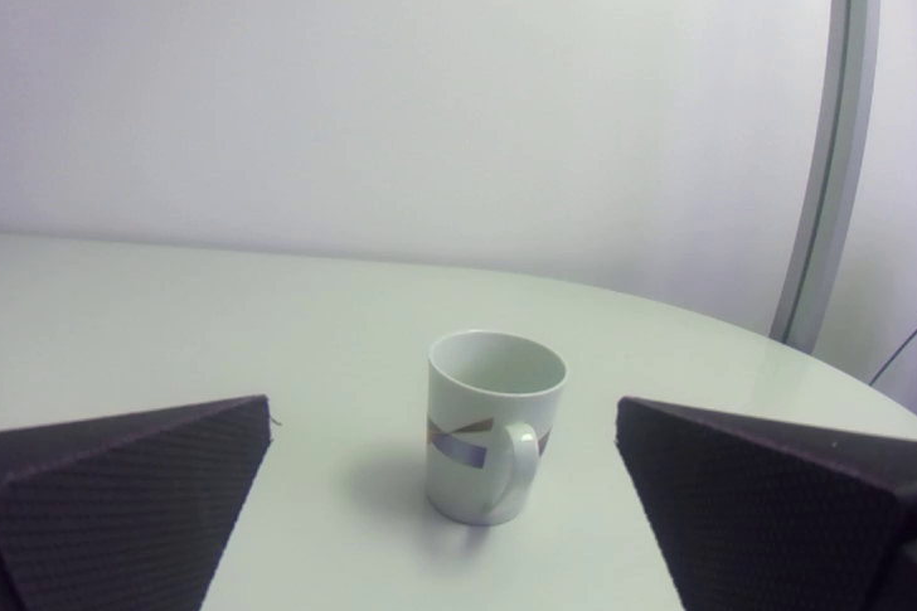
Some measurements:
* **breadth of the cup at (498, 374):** 6.8 centimeters
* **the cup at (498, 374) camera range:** 36.4 centimeters
